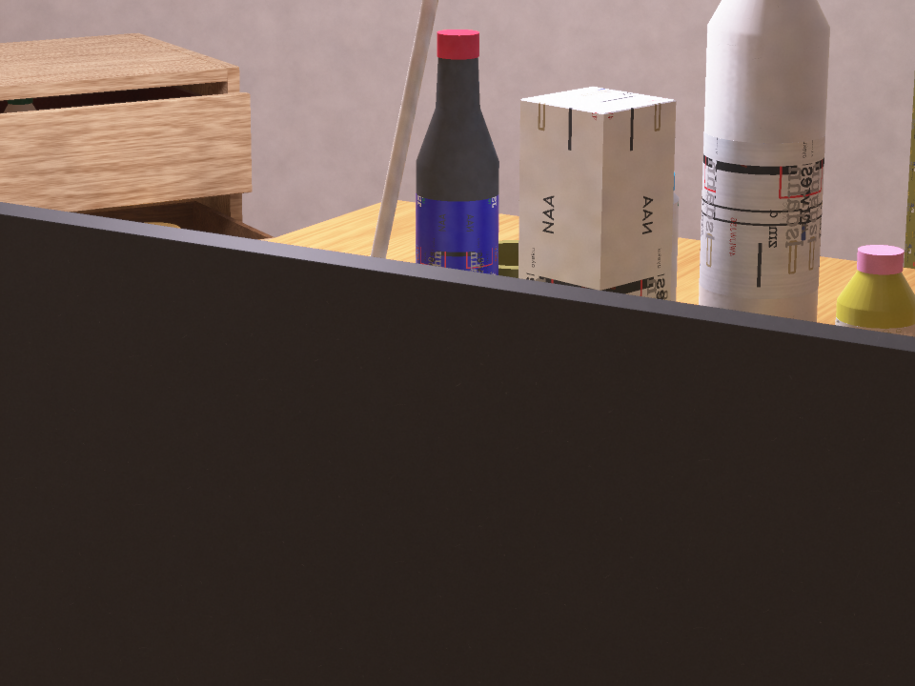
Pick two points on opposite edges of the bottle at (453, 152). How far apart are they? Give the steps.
Real span ≈ 5.4 cm
Edge pixels: (419, 152), (496, 152)
Span in pixels = 496 - 419 = 77 px
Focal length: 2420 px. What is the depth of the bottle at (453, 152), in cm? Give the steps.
Depth = focal length × real span / span in pixels = 2420 × 5.4 / 77 = 169.7 cm
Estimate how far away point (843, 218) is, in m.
3.89
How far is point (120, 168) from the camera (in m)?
2.82
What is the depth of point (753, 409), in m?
0.94
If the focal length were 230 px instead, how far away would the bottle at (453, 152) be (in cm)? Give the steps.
Depth = focal length × real span / span in pixels = 230 × 5.4 / 77 = 16.1 cm
